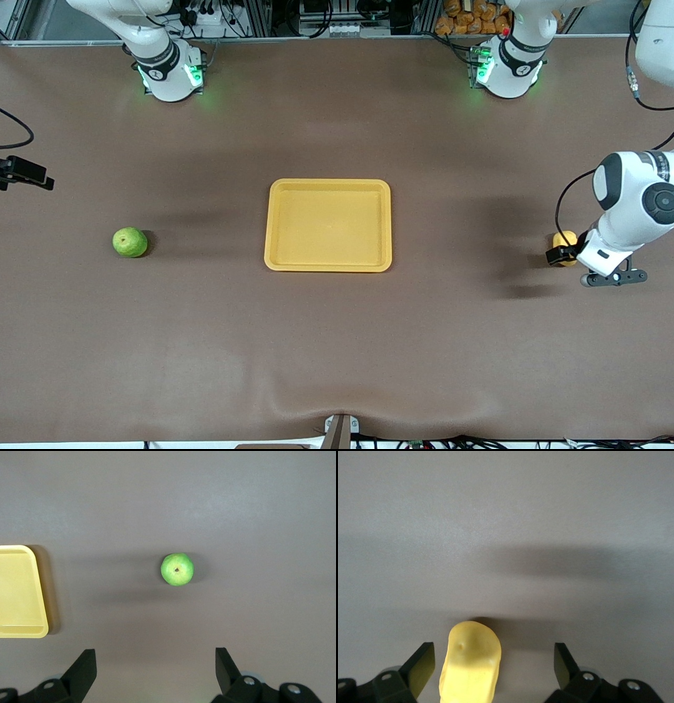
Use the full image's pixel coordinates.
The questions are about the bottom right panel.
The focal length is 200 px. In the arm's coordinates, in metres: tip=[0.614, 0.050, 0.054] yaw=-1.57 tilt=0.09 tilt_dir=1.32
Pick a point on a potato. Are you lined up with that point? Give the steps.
Potato: at (469, 663)
Going straight down, the gripper lands at: (498, 645)
Offset right in the picture ~ -0.021 m
Offset up in the picture ~ -0.008 m
Picture right, in the arm's axes = (cos(yaw), sin(yaw)) = (cos(-1.57), sin(-1.57)) = (0.001, -1.000)
Picture up, in the arm's axes = (-sin(yaw), cos(yaw)) = (1.000, 0.001)
Move = offset right * picture right + offset up * picture up = -0.021 * (0.001, -1.000) + (-0.008) * (1.000, 0.001) = (-0.008, 0.021) m
Goal = tip + move = (0.614, 0.050) + (-0.008, 0.021) = (0.606, 0.071) m
Length of the move = sqrt((-0.008)**2 + 0.021**2) = 0.022 m
Lined up (within 0.02 m)? 0.022 >= 0.02, so no
